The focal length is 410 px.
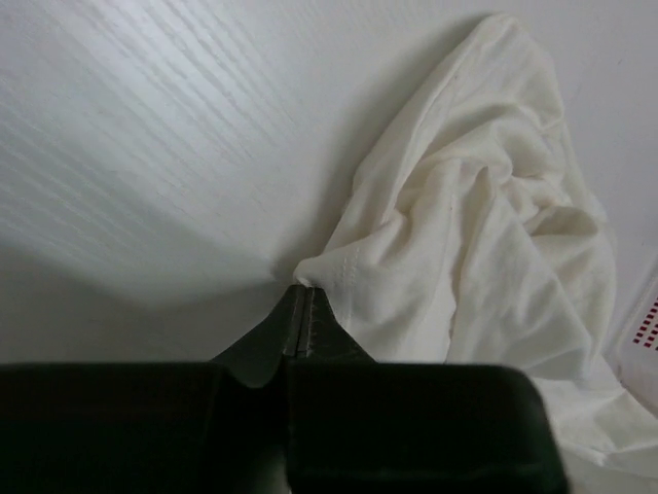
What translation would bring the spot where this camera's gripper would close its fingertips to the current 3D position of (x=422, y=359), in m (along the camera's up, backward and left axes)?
(-0.029, -0.022, -0.048)

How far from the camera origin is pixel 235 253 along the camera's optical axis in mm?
137

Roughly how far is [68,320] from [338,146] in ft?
0.339

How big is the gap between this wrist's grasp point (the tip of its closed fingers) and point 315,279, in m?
0.012

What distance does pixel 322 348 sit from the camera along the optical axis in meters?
0.087

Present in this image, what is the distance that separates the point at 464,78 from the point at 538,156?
0.060m

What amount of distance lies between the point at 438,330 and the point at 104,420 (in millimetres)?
161

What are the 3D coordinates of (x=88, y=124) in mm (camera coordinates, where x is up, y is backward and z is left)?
(31, -99, 58)

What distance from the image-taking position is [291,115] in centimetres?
13.3

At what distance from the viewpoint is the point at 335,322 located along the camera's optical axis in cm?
10.6

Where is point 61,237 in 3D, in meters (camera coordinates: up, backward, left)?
(0.004, -0.104, 0.067)

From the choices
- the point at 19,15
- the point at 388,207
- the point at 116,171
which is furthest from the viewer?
the point at 388,207

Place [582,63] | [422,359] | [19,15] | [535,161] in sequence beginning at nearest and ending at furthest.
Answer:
[19,15]
[422,359]
[535,161]
[582,63]

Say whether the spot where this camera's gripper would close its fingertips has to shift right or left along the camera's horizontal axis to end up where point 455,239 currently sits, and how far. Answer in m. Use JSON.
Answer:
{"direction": "right", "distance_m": 0.062}

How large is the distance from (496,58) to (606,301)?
5.29 inches

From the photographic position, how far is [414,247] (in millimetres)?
144

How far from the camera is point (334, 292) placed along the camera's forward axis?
14.1 cm

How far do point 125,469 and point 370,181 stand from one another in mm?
130

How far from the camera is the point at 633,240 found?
45.4 cm

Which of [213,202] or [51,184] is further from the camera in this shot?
[213,202]

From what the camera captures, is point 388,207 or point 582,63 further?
point 582,63

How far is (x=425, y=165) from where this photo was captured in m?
0.160

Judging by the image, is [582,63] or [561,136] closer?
[561,136]

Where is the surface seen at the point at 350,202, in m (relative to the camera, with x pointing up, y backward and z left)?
(0.018, -0.150, -0.011)

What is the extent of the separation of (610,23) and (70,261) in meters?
0.313

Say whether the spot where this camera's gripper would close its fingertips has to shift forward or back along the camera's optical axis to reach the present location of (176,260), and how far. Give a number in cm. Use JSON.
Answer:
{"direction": "back", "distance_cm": 2.4}

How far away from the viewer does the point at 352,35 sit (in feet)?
0.446
